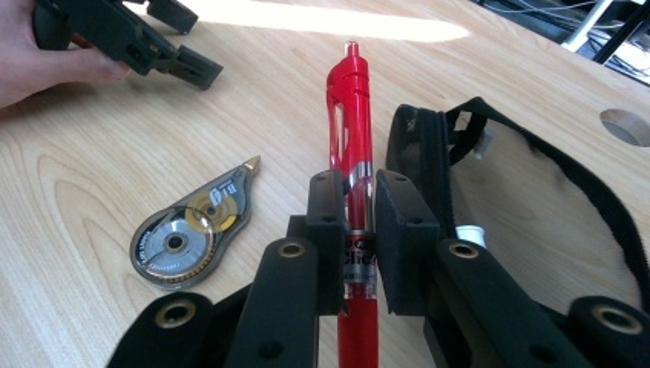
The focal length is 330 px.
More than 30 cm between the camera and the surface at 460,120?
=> Nope.
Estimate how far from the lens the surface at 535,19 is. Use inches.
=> 65.7
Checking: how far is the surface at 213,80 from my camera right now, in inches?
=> 11.0
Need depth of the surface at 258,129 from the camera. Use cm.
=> 26.4
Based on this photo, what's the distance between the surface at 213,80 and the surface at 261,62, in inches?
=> 2.1
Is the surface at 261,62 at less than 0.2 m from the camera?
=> Nope.
